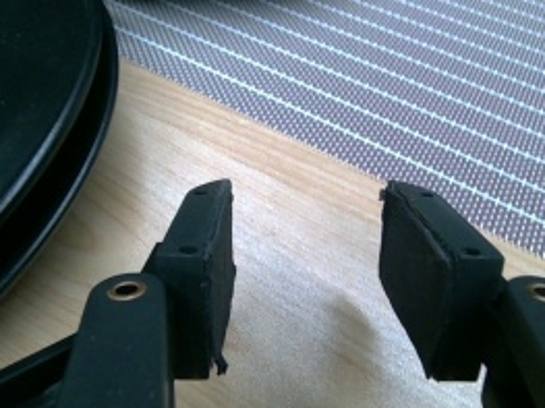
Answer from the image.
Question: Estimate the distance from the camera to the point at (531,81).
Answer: 17.4 cm.

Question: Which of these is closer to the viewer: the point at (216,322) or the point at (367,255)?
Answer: The point at (216,322).

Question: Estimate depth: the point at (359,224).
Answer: 13.2 cm.

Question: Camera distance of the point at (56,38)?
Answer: 12.8 cm.

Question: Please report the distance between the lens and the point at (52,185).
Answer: 10.2 cm.

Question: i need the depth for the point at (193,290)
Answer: 7.2 cm.

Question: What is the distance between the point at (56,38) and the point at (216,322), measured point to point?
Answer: 9.9 cm.

